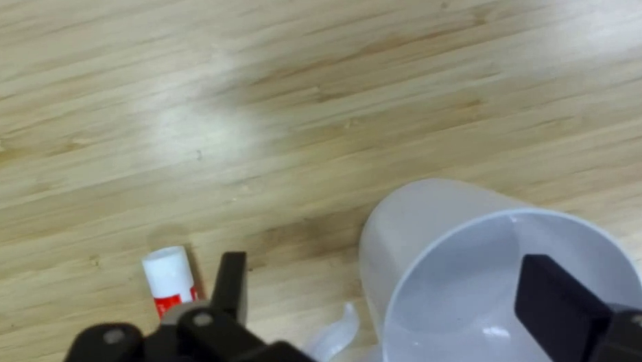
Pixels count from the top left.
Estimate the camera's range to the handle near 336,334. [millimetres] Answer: 232 millimetres.
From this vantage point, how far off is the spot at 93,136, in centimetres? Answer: 21.2 centimetres.
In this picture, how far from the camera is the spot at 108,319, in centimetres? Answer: 22.6 centimetres.
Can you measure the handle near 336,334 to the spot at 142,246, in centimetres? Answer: 9.8 centimetres.
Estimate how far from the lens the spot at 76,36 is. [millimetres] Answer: 205 millimetres.
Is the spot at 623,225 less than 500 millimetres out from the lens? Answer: Yes.
